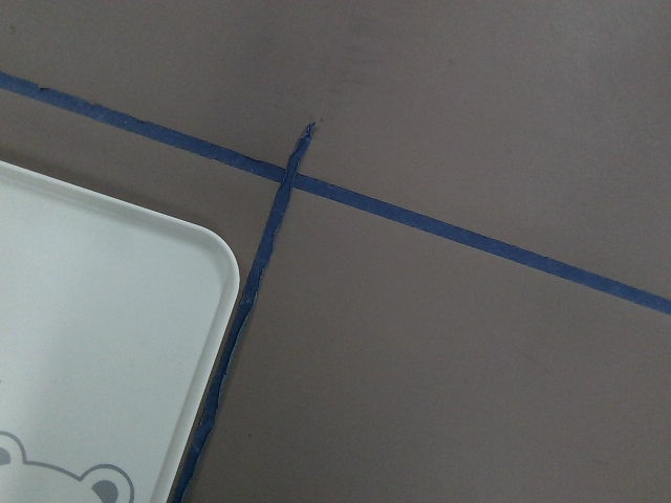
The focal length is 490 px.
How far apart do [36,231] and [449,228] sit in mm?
262

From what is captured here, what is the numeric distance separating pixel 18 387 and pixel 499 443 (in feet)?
1.005

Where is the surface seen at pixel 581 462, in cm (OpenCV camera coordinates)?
(16.4, 14.0, 32.6)

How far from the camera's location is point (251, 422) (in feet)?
1.015

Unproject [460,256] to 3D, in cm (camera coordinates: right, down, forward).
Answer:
(8.3, 0.1, 32.5)

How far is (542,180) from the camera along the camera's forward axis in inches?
13.06

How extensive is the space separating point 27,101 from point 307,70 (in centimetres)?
17.8

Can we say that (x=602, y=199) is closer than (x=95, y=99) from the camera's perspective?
No

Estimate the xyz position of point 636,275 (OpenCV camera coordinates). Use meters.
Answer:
(0.207, 0.014, 0.334)

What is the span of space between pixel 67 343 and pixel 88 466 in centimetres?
7.7

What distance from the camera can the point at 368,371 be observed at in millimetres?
317

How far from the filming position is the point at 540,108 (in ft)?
1.095

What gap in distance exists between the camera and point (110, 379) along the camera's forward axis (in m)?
0.301

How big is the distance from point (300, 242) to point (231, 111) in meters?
0.096

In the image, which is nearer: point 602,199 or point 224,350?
point 224,350

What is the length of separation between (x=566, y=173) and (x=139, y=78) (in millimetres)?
290

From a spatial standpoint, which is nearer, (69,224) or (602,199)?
(69,224)

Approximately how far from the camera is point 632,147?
0.338m

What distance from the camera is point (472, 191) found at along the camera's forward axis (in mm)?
327

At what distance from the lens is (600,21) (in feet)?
1.116

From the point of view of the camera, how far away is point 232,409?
30.9 centimetres
